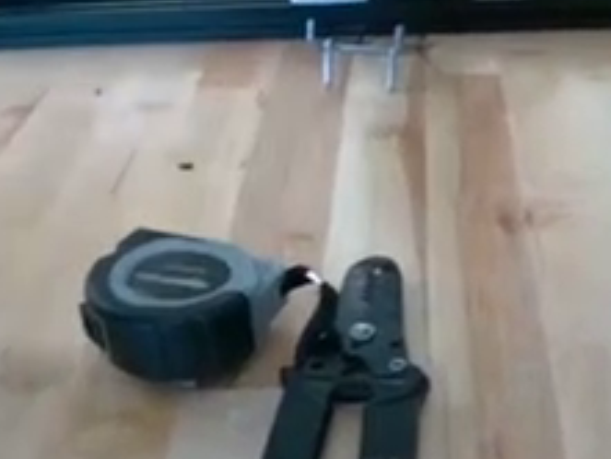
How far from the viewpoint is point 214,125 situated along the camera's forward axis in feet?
1.650

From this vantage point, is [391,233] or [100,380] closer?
[100,380]

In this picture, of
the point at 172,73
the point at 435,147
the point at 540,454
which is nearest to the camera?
the point at 540,454

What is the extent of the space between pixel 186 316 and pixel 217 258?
0.116 feet

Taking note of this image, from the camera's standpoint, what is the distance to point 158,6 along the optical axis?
0.612m

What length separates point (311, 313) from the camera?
35.6cm

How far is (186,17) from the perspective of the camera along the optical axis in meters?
0.603

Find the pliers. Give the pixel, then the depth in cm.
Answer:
[338, 380], 30.8 cm

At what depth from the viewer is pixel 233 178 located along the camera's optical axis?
452mm

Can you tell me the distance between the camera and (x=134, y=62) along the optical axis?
586 mm

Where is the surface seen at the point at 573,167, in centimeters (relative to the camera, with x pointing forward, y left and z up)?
(42.8, -13.1, 3.1)

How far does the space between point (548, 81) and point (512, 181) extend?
11.3cm

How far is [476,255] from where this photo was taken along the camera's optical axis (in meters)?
0.375

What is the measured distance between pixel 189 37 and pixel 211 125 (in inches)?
4.85

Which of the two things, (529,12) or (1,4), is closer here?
(529,12)

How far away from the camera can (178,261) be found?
0.337m

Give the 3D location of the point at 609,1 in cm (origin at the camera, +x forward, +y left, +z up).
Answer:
(56.1, -19.2, 14.4)

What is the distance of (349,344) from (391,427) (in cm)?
4.3
